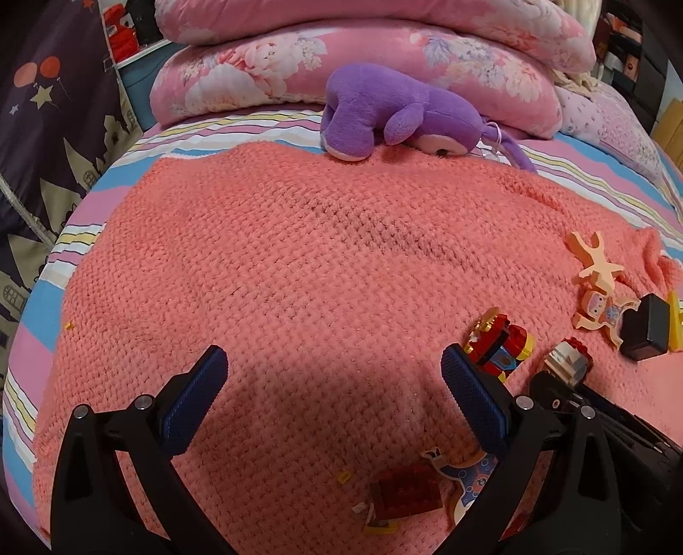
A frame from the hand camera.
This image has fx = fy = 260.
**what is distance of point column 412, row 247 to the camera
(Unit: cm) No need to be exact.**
Estimated at 18 centimeters.

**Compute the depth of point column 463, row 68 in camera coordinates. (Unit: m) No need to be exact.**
Point column 463, row 68 sits about 0.23 meters away.

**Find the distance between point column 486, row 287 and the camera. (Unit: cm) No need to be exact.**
17 centimeters from the camera.

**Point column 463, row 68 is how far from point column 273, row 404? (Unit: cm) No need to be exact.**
Approximately 40 centimeters.

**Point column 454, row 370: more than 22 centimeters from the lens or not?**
Nope

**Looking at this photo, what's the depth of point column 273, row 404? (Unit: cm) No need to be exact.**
14 centimeters from the camera.

